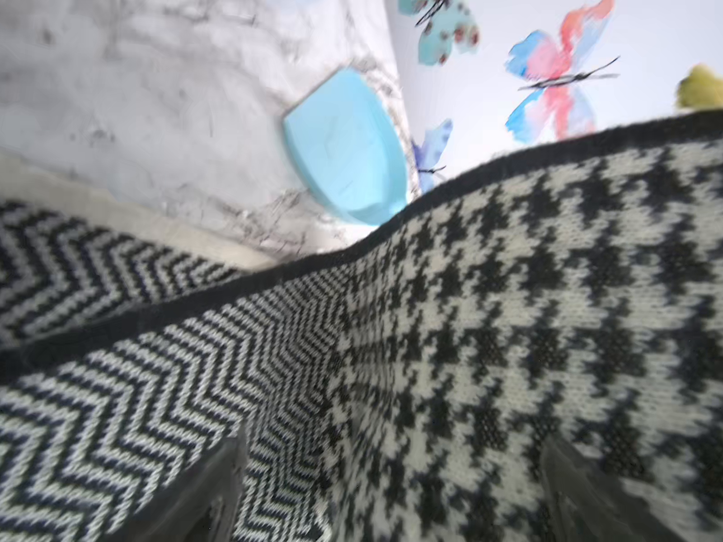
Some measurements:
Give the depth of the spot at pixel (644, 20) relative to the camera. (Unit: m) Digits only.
0.297
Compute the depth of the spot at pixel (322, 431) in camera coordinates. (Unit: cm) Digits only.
25.9
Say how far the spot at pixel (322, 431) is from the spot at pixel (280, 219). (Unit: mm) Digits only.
169
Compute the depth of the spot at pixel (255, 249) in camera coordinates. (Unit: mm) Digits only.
233
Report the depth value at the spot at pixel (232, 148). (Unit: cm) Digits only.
22.6
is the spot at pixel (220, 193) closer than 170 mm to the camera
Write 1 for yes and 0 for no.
0
